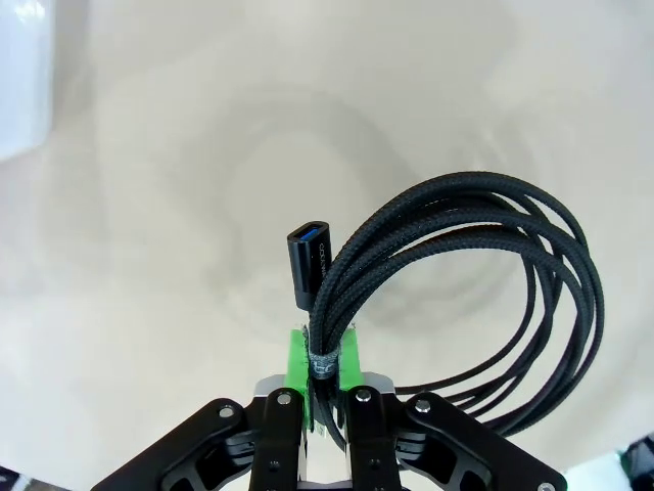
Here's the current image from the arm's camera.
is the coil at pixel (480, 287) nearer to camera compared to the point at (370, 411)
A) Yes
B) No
B
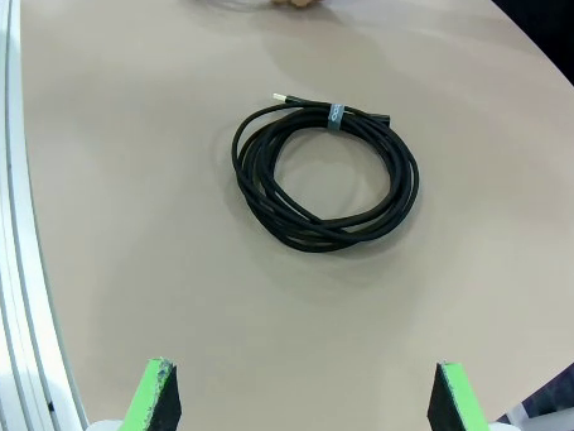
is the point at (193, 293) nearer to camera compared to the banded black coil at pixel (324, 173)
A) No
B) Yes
B
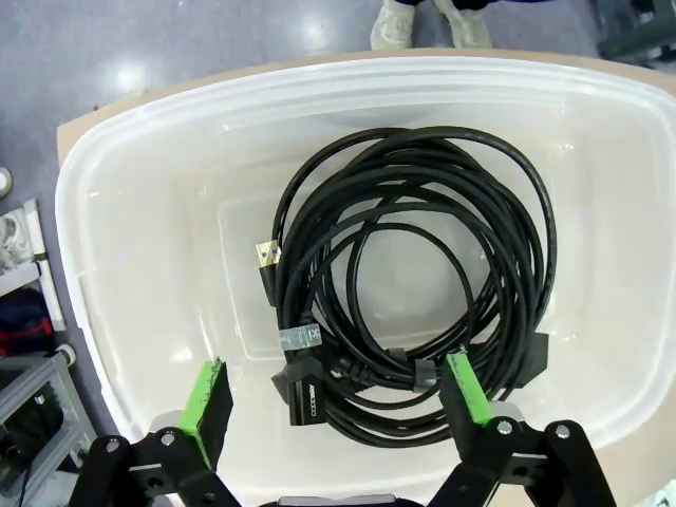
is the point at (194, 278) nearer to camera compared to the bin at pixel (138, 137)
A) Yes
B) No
B
